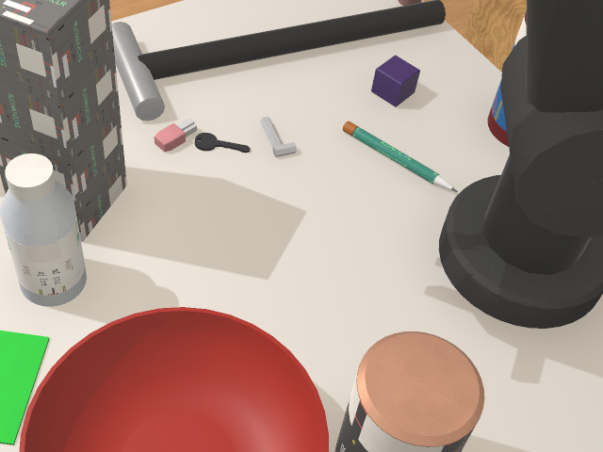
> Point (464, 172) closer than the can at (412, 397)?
nope
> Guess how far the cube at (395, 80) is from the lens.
about 77.8 cm
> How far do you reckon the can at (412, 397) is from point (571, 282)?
about 21.9 cm
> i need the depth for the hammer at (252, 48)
about 80.2 cm
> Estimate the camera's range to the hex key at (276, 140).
about 74.4 cm
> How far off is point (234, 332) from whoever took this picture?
about 58.4 cm
